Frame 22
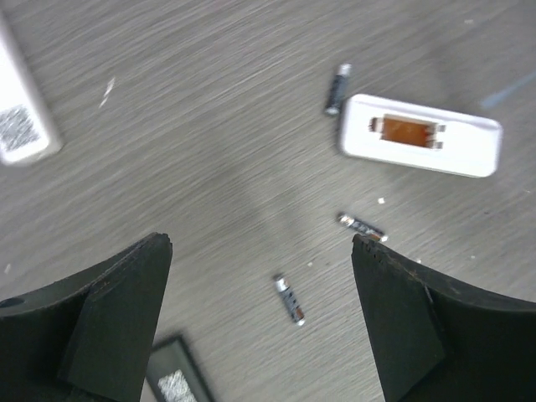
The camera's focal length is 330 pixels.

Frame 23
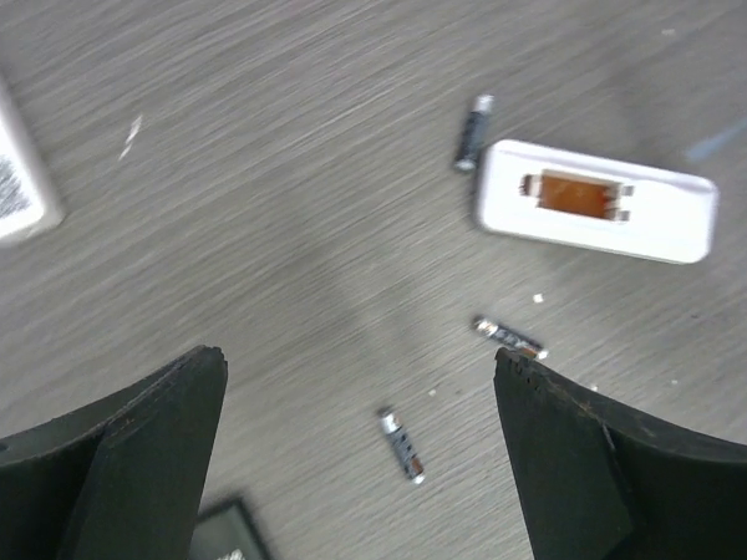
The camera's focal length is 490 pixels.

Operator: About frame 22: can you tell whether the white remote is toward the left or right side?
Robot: left
